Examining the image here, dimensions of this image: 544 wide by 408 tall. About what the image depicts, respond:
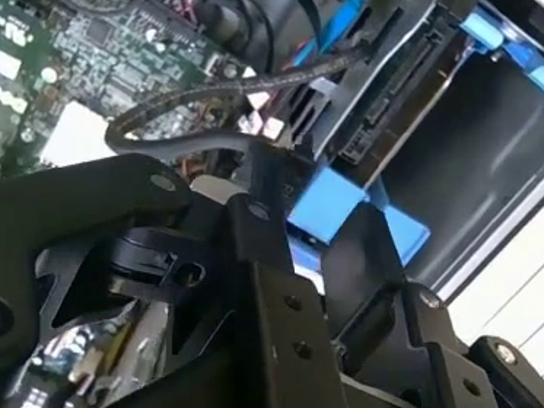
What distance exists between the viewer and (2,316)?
7.1cm

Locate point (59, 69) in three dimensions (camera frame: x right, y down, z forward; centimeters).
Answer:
(-12.1, -7.7, 33.6)

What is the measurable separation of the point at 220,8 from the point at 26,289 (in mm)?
280

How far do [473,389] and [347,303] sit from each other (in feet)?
0.146

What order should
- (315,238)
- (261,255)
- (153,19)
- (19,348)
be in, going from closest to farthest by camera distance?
(19,348) < (261,255) < (315,238) < (153,19)

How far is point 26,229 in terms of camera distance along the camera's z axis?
8.4cm

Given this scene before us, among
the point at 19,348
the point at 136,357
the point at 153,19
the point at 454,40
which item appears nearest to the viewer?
the point at 19,348

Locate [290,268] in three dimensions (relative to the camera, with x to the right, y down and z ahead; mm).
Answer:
(3, 11, 101)

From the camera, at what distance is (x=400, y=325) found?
0.373 ft

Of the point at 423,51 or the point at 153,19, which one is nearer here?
the point at 423,51

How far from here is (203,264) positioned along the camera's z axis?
4.26 inches

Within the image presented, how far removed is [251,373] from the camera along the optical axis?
3.08 inches

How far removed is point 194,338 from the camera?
108 mm

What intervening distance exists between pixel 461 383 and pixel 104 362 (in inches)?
14.44

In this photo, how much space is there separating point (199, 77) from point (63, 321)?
0.252 metres

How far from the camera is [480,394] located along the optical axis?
91 millimetres

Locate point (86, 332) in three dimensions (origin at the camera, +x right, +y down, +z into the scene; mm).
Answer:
(-132, 92, 412)

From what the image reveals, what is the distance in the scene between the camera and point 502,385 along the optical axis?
0.107 metres

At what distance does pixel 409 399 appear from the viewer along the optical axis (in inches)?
3.88

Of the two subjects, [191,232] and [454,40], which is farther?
[454,40]

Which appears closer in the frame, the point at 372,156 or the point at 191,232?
the point at 191,232

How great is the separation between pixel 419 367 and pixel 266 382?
0.037 m

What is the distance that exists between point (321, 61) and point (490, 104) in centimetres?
9.8
